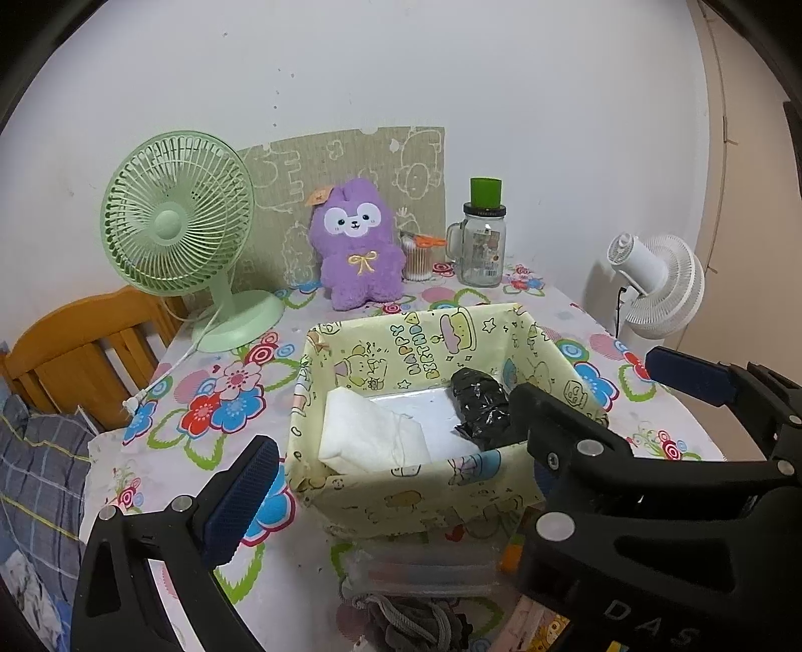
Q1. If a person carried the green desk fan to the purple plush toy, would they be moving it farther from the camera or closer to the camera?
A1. farther

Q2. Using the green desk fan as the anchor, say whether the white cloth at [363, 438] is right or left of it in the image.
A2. right

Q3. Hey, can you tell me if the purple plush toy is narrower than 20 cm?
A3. yes

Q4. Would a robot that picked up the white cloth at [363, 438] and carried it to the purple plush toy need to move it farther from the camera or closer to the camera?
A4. farther

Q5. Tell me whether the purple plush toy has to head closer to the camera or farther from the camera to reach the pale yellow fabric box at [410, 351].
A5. closer

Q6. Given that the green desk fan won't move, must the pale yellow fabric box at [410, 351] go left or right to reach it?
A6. left

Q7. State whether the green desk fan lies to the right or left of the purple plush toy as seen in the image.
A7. left

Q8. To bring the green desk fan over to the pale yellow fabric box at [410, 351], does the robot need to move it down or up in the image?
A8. down

